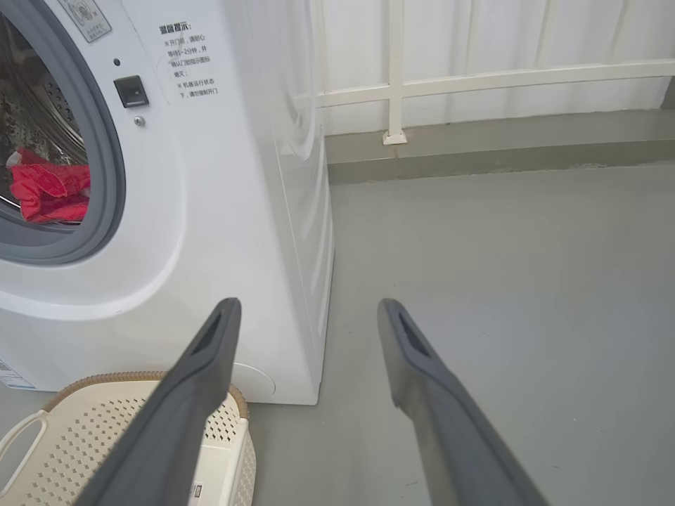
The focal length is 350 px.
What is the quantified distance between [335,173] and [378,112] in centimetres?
21.5

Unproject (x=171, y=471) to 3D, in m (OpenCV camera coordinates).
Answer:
(-0.026, 0.034, 0.050)

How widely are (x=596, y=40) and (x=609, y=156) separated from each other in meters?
0.280

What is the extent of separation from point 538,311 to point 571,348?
0.240ft

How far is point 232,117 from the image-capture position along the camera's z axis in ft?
0.758

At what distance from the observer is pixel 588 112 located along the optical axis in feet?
3.312

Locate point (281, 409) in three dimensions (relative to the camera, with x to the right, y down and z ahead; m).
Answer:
(-0.080, 0.224, 0.484)

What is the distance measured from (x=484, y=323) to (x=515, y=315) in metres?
0.054

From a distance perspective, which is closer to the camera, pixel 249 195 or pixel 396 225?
pixel 249 195

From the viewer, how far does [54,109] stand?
497 millimetres

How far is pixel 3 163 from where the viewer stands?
40.8 cm

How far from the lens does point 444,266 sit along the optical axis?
2.268ft

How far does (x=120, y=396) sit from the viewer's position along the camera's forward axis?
0.417 meters

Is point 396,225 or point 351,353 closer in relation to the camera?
point 351,353

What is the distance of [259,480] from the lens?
1.352 feet

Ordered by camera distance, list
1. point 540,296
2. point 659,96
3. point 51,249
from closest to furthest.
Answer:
point 51,249
point 540,296
point 659,96

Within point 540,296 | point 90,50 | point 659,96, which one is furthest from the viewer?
point 659,96

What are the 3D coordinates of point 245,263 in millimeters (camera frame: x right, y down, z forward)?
(-86, 10, 312)

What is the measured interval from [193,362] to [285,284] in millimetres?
260

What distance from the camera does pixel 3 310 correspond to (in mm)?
381

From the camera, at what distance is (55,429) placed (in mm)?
378

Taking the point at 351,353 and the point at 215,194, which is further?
the point at 351,353

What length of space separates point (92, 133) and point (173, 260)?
0.129 metres
